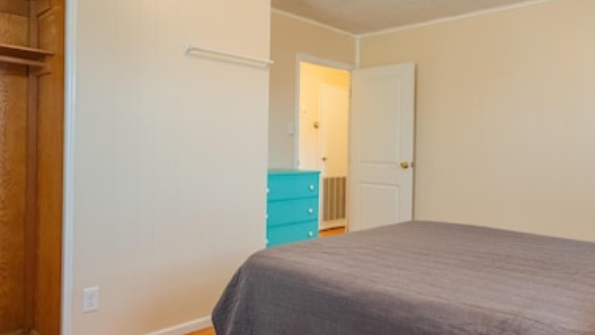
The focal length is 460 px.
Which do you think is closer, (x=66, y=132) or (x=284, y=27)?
(x=66, y=132)

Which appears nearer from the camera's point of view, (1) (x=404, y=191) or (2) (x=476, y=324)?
(2) (x=476, y=324)

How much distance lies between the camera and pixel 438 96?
4.22 m

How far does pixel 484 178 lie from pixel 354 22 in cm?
193

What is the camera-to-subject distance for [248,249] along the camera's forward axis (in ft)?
10.2

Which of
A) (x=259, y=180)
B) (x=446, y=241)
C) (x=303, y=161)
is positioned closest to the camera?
(x=446, y=241)

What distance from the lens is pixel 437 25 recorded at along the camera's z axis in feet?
13.7

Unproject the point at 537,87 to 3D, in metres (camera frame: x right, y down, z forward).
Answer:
(1.95, -0.65, 3.54)

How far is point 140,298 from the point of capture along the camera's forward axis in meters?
2.61

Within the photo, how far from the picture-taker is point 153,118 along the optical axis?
8.56ft

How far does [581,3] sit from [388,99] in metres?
1.85

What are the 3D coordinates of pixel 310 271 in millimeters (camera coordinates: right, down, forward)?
(52, 377, 1702)

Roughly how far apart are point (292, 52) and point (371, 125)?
1.08 meters

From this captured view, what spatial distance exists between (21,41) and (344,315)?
2.35 meters

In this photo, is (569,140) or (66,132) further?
(569,140)

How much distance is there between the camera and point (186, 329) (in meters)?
2.81

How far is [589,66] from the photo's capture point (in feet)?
10.7

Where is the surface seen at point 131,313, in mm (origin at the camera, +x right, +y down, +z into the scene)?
(-870, 772, 2587)

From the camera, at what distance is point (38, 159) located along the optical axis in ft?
8.81

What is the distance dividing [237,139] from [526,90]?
2389mm

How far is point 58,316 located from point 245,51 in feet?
5.85

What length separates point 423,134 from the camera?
14.3 ft

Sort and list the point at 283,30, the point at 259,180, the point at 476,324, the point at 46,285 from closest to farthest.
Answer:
the point at 476,324
the point at 46,285
the point at 259,180
the point at 283,30
